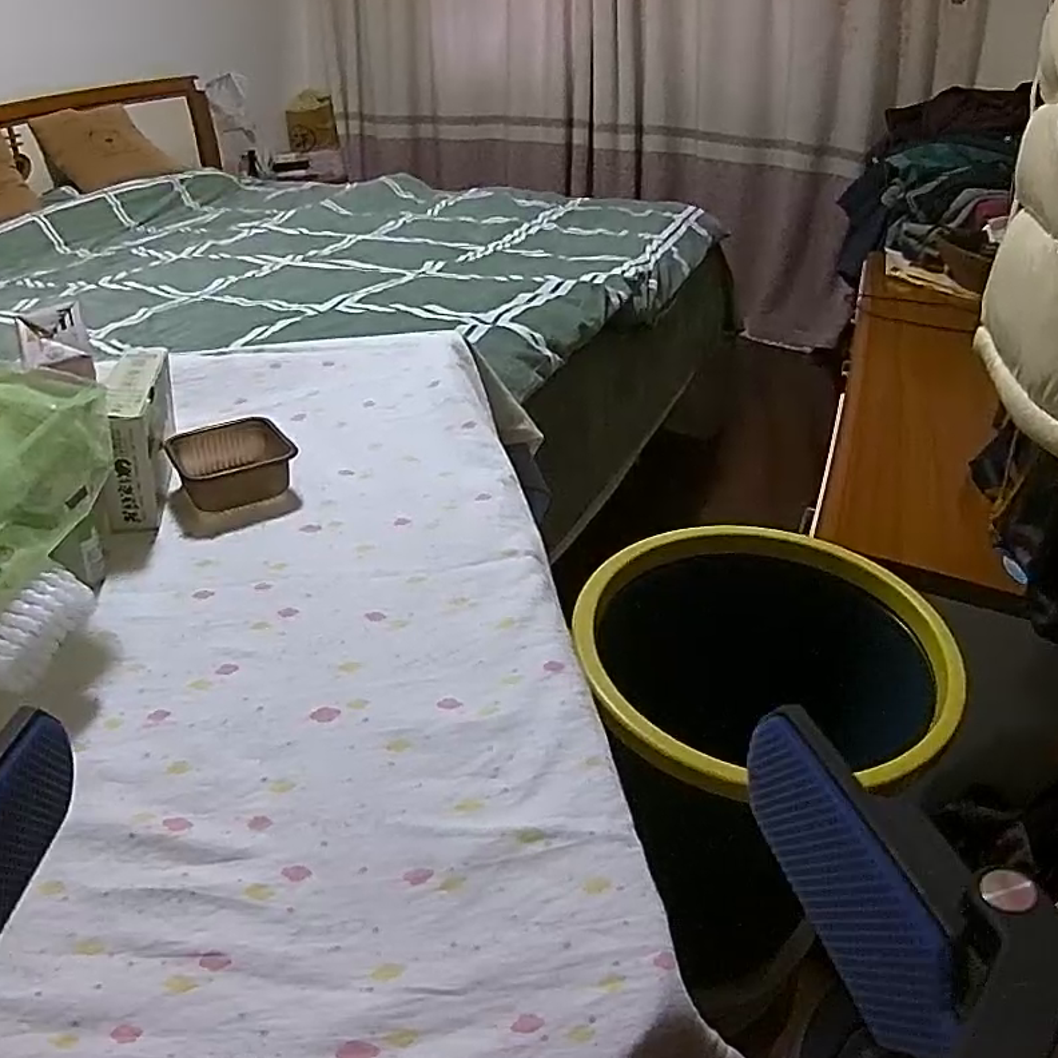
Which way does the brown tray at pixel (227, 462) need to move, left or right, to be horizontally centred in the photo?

Right

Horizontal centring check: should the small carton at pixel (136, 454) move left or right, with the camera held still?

Right

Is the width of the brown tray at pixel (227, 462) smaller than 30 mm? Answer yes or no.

No

